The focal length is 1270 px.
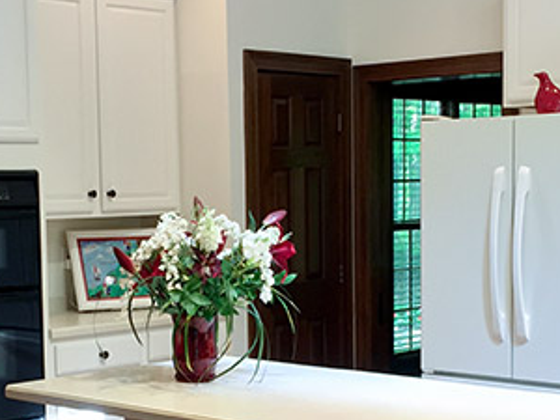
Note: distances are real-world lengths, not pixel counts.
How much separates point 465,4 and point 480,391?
9.19 ft

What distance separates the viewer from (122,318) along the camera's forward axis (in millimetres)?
5571

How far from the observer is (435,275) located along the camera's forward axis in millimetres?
5157

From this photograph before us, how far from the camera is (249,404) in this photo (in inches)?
131

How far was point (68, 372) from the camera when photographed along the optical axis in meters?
5.23

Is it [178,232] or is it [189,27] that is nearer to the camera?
[178,232]

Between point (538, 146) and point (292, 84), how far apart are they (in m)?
1.57

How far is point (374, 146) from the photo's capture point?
21.0 ft

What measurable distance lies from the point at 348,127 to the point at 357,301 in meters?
0.86

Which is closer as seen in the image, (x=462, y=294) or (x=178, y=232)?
(x=178, y=232)

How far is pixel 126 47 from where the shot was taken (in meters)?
5.69

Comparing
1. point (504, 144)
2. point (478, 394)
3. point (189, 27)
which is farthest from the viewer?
point (189, 27)

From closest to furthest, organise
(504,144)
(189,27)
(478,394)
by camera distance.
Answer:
(478,394), (504,144), (189,27)

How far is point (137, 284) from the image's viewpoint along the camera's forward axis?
3.63 meters

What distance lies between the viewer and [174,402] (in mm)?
3335

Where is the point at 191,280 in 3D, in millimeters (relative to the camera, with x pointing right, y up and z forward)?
(-243, -194, 3485)

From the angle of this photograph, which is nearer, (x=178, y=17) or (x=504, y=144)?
(x=504, y=144)

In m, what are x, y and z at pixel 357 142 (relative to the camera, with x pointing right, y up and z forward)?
(0.38, 0.33, 6.38)

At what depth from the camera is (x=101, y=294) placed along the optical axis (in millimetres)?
5664

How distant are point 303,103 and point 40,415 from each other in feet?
6.63

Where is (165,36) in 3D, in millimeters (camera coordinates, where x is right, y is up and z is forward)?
(-525, 787, 5870)

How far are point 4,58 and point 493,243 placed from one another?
2.02 metres

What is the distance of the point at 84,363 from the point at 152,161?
1024 millimetres
